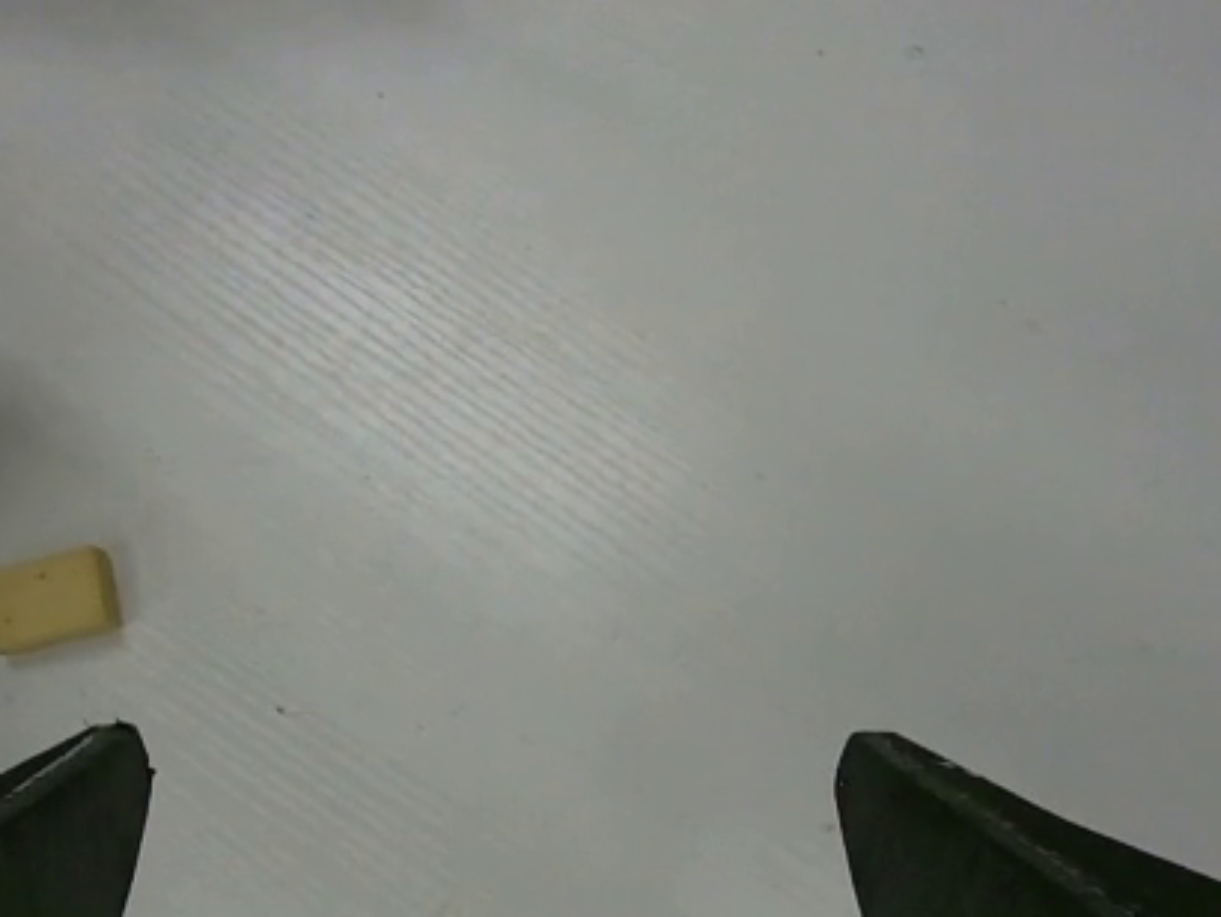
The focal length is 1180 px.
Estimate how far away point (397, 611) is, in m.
0.306
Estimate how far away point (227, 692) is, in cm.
30.6
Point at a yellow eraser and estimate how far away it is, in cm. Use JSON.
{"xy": [40, 602], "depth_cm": 30.2}
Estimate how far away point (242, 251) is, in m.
0.326
